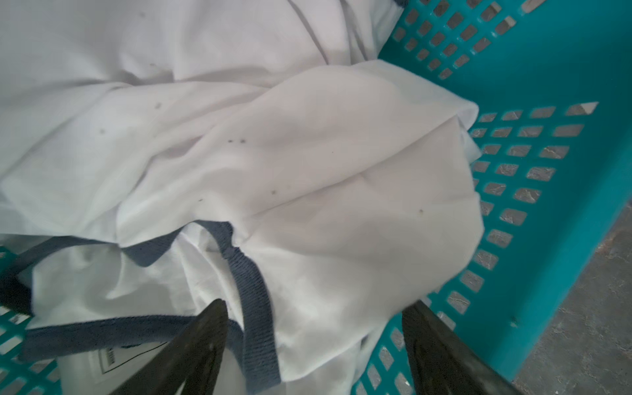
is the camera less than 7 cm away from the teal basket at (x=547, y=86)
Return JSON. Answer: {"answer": false}
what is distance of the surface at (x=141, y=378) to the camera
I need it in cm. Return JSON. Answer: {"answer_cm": 5.8}
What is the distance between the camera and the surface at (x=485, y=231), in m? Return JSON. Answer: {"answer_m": 0.099}
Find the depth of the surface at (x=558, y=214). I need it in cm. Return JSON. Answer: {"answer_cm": 8.2}
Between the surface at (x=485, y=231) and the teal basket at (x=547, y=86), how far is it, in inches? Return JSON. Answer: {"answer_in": 2.9}
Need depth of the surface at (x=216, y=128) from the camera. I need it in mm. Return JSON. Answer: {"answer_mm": 98}
